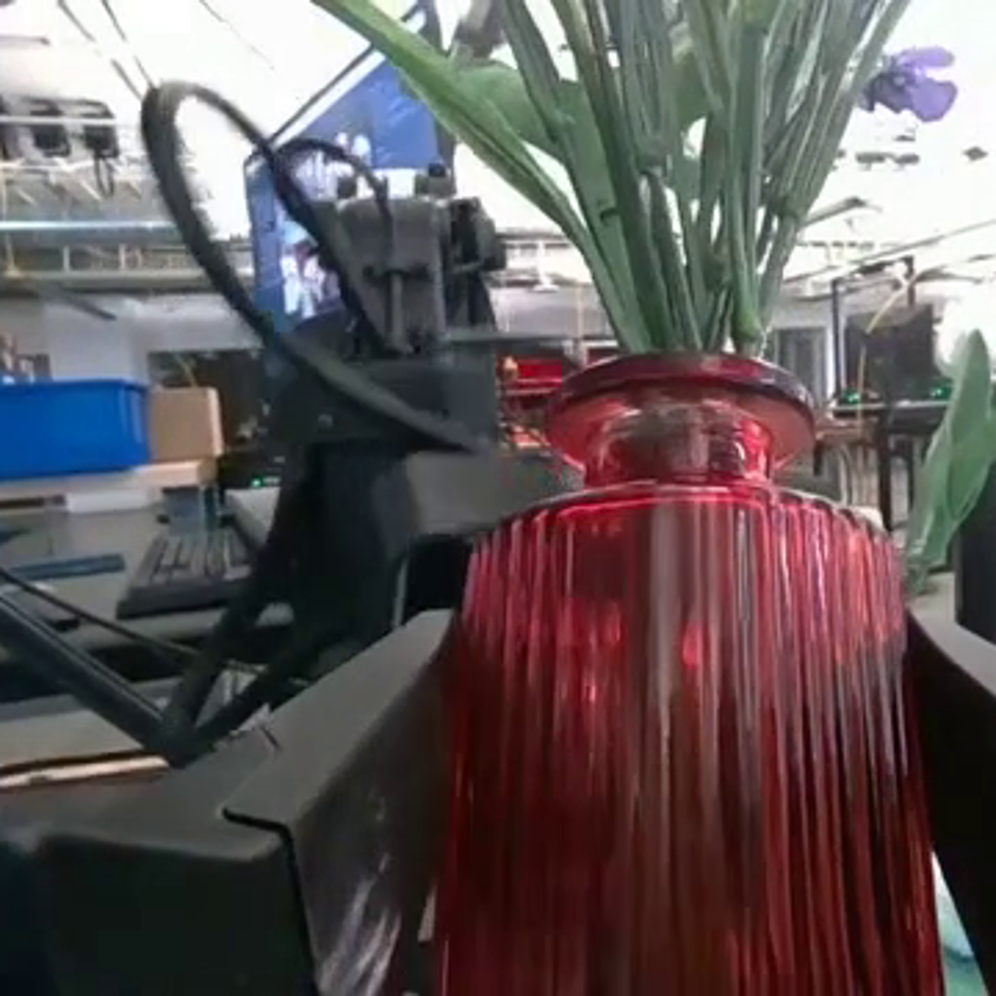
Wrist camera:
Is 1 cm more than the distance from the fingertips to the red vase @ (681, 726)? No.
